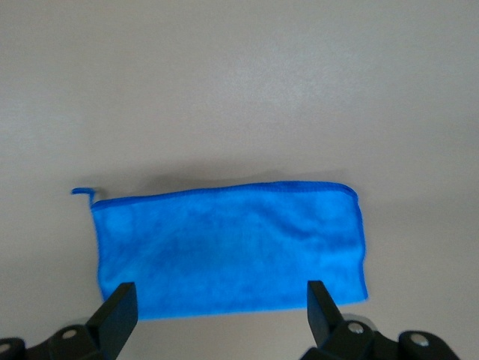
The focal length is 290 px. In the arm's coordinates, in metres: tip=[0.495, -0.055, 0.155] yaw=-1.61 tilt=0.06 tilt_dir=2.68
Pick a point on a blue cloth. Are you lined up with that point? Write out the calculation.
Blue cloth: at (233, 249)
Where the gripper would land: (233, 213)
Error right in the picture ≈ 0.000 m
Error up in the picture ≈ -0.040 m
Picture right, in the arm's axes = (cos(yaw), sin(yaw)) = (cos(-1.61), sin(-1.61)) = (-0.039, -0.999)
Picture up, in the arm's axes = (-sin(yaw), cos(yaw)) = (0.999, -0.039)
Move = error right * picture right + error up * picture up = 0.000 * (-0.039, -0.999) + (-0.040) * (0.999, -0.039) = (-0.040, 0.002) m
Goal = tip + move = (0.495, -0.055) + (-0.040, 0.002) = (0.455, -0.053) m
Length of the move = sqrt((-0.040)^2 + 0.002^2) = 0.040 m
Lined up (within 0.02 m)? 0.040 >= 0.02, so no
